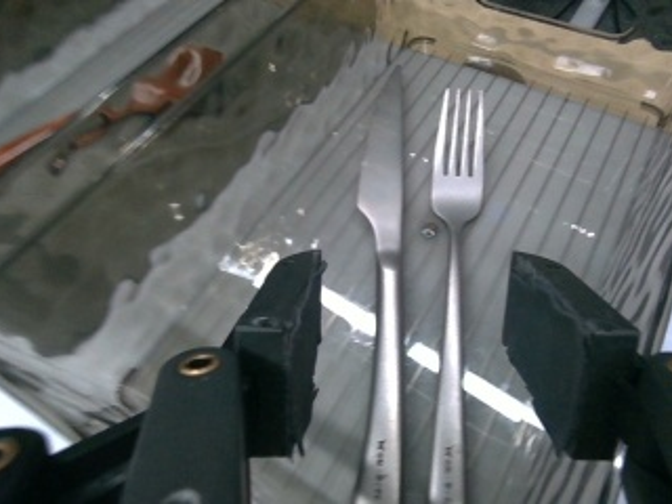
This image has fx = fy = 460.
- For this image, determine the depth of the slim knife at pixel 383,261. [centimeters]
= 19.6
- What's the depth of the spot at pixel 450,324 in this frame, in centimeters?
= 17.8
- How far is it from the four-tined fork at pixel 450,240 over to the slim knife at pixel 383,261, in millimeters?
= 32
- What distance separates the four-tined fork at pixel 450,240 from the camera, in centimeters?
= 19.9
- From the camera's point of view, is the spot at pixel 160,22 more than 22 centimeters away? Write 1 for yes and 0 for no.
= 1
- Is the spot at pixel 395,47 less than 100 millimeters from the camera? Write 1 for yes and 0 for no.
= 0
